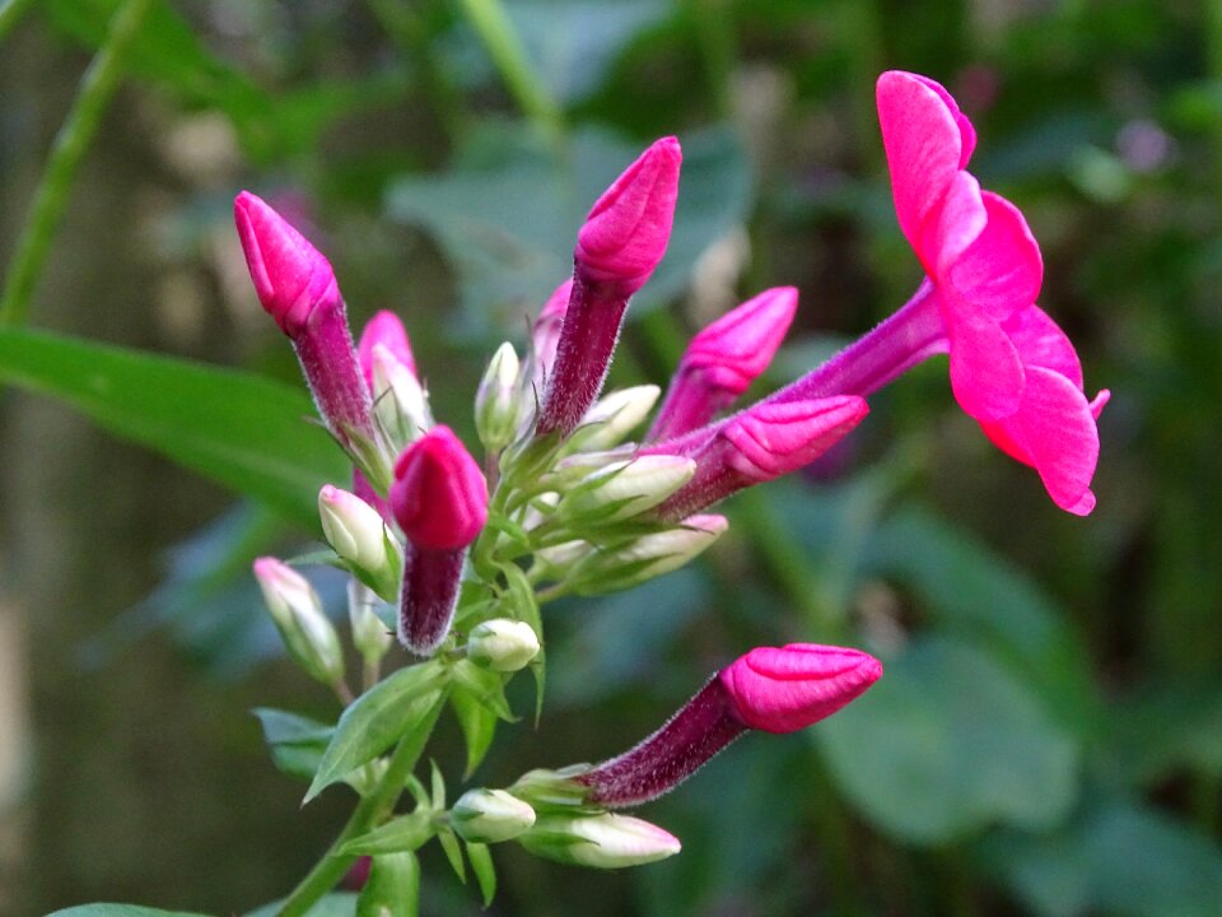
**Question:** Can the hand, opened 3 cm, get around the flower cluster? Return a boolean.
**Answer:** False

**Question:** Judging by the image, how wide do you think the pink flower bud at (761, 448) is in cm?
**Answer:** To grasp the pink flower bud at (761, 448), the gripper must open about 0.4 cm.

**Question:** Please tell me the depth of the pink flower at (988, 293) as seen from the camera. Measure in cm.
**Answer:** The pink flower at (988, 293) has a depth from the camera of 11.4 cm.

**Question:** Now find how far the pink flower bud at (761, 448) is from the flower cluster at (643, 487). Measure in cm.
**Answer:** The distance of the flower cluster at (643, 487) from the pink flower bud at (761, 448) is about 0.8 cm.

